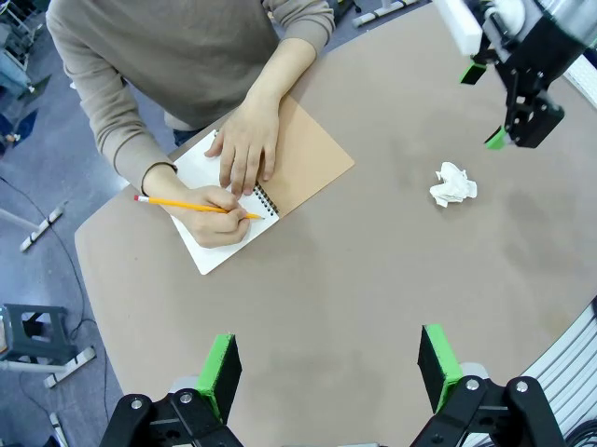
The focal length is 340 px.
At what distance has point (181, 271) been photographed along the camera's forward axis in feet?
1.602

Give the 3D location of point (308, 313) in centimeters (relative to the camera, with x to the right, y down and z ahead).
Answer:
(1.3, 11.0, 42.9)

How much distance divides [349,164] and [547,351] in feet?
1.267

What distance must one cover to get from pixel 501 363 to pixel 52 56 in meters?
4.263

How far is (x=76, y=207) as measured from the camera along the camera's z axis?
1757 mm

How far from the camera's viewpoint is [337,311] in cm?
42.1

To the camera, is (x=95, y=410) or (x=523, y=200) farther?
(x=95, y=410)

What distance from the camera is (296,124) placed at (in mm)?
521

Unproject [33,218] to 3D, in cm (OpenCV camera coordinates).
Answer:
(-186.3, -7.0, 185.2)

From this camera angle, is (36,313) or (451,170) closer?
(451,170)

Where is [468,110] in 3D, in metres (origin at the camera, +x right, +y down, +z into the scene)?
(0.269, -0.186, 0.463)

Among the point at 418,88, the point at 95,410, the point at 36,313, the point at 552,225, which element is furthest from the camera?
the point at 36,313

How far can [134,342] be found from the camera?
0.471 metres

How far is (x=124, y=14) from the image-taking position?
400 millimetres

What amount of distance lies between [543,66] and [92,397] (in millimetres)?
2013

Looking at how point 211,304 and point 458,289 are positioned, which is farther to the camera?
point 211,304

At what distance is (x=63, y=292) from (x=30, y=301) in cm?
39.2

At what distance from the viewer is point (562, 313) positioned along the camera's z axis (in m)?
0.346

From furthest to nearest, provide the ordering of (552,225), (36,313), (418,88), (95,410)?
1. (36,313)
2. (95,410)
3. (418,88)
4. (552,225)

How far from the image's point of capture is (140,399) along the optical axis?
0.292 ft

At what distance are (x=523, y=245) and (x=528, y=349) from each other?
0.141 meters

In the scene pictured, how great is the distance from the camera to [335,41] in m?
1.720

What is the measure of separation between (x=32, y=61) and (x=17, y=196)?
7.222ft
